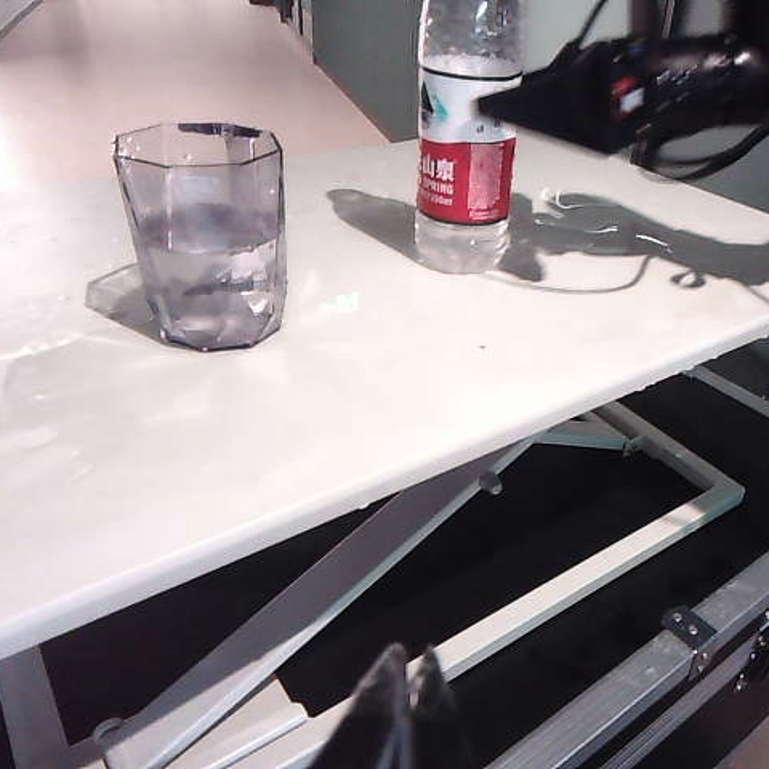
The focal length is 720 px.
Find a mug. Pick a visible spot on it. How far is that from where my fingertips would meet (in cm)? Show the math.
Where the fingertips would meet: at (410, 677), depth ≈ 9.5 cm
Mug: at (201, 233), depth ≈ 35.9 cm
Forward = object depth - fingertip depth = 35.9 - 9.5 = 26.4 cm
Right of the fingertips ≈ -12.9 cm
Down from the fingertips ≈ -11.3 cm
Distance = sqrt(forward^2 + right^2 + down^2) = sqrt(26.4^2 + (-12.9)^2 + (-11.3)^2) = 31.5 cm
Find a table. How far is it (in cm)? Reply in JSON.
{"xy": [438, 369], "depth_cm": 40.3}
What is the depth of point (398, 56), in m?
3.458
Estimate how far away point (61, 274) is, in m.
0.468
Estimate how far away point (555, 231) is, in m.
0.590
